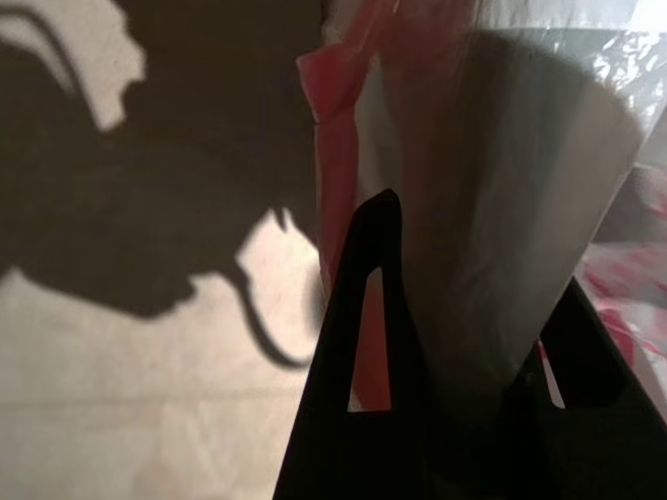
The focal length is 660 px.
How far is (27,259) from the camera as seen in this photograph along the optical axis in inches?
15.74

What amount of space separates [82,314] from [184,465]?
128 mm

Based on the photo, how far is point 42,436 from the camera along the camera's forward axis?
1.470 ft

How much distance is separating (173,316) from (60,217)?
0.087m

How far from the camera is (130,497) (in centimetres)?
46.7

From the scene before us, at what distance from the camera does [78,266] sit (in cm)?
40.2

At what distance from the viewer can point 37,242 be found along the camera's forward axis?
15.59 inches

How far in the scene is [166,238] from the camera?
15.63 inches

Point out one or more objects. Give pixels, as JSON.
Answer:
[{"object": "new bag", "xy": [479, 271]}]

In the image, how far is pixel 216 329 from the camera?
1.389 feet

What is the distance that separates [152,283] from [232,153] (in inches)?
3.73

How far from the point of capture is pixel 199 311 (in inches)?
16.43

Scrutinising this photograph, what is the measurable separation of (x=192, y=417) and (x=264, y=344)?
0.073 meters

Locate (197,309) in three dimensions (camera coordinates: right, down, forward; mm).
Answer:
(-83, 36, 417)

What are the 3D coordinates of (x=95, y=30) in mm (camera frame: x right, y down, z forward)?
(-123, -114, 352)
